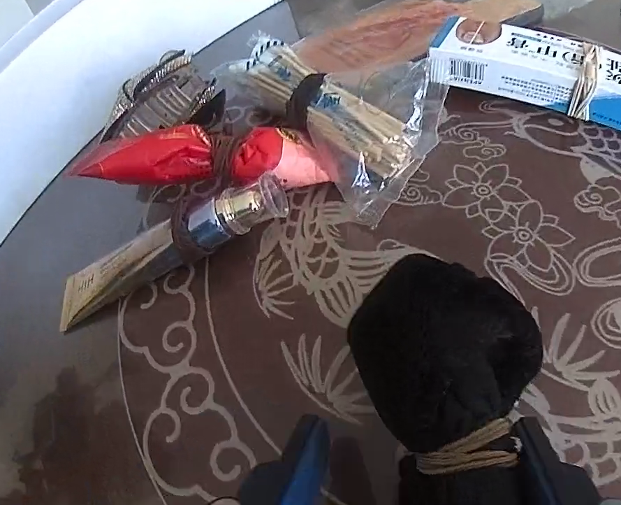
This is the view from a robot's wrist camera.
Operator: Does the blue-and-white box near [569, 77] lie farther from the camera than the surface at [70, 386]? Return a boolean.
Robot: false
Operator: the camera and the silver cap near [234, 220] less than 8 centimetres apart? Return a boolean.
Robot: false
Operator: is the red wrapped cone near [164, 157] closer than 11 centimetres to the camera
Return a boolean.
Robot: false
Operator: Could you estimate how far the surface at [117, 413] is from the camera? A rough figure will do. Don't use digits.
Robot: sixteen centimetres
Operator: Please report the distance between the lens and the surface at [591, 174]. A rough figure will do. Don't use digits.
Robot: fifteen centimetres
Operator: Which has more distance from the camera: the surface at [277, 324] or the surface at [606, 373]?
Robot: the surface at [277, 324]
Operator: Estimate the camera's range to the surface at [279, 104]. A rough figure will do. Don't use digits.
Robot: twenty centimetres
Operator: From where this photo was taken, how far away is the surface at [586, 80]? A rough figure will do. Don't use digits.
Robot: fifteen centimetres
